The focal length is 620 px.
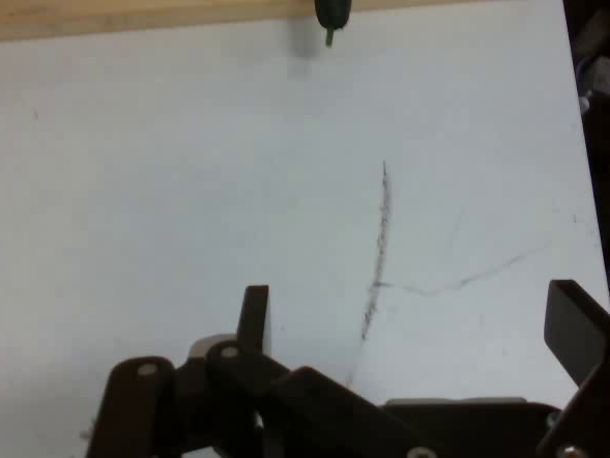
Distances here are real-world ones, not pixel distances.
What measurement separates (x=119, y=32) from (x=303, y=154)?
0.126 metres

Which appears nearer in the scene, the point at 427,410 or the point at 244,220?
the point at 427,410

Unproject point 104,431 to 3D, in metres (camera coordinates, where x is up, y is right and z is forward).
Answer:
(-0.034, -0.034, 0.107)

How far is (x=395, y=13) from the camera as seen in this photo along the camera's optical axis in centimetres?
37.3

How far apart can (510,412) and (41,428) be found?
251mm

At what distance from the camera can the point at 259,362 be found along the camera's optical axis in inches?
5.14

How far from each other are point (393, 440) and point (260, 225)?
24.0 centimetres

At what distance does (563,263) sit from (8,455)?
0.293m

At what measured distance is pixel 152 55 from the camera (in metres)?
0.354

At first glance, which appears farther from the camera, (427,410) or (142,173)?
(142,173)

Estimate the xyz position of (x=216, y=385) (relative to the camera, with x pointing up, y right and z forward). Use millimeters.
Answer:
(-33, -19, 133)

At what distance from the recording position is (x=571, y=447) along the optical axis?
9.6cm

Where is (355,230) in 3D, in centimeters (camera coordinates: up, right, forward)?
(-0.1, 2.7, 33.5)

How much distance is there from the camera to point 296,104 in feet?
1.158

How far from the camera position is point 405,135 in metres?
0.353

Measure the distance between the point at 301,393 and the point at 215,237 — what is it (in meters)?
0.222

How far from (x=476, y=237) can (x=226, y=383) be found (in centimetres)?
23.9

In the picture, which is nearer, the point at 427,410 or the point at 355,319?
the point at 427,410

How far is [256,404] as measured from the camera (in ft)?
0.391

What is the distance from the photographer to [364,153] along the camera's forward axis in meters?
0.348

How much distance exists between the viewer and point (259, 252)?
328 millimetres
